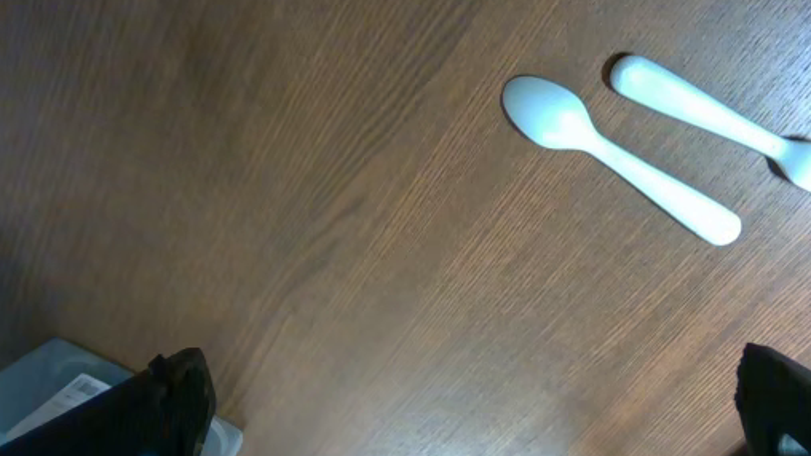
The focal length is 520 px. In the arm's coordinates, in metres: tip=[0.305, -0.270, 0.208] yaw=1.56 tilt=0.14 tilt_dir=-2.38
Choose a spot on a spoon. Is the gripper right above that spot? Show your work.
Spoon: pixel (546, 110)
Where the gripper would land: (500, 128)
Offset right in the picture ~ 0.026 m
Offset up in the picture ~ 0.012 m
Picture right, in the arm's axes = (cos(yaw), sin(yaw)) = (cos(1.56), sin(1.56)) = (0.011, 1.000)
Picture up, in the arm's axes = (-sin(yaw), cos(yaw)) = (-1.000, 0.011)
Move = offset right * picture right + offset up * picture up = 0.026 * (0.011, 1.000) + 0.012 * (-1.000, 0.011) = (-0.012, 0.026) m
New position = tip + move = (0.305, -0.270) + (-0.012, 0.026) = (0.293, -0.244) m
Length of the move = sqrt((-0.012)**2 + 0.026**2) = 0.029 m
Lined up (within 0.02 m)? 0.029 >= 0.02, so no
